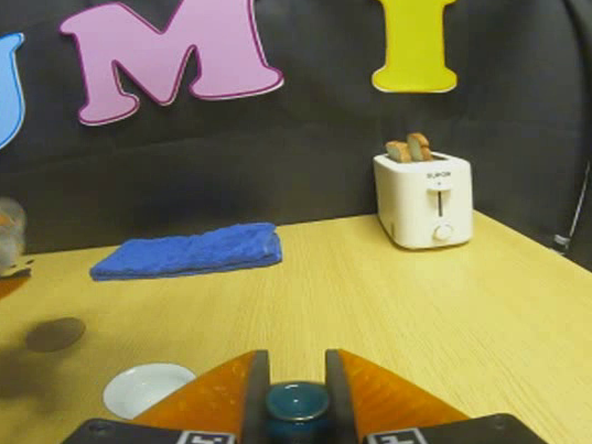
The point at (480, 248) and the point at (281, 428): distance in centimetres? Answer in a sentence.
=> A string stretched from the point at (480, 248) to the point at (281, 428) would measure 54.9 centimetres.
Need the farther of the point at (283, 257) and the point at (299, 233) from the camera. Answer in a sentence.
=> Between the point at (283, 257) and the point at (299, 233), the object deeper in the scene is the point at (299, 233).
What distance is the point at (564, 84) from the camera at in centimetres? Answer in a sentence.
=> The distance between the camera and the point at (564, 84) comes out to 60.6 centimetres.
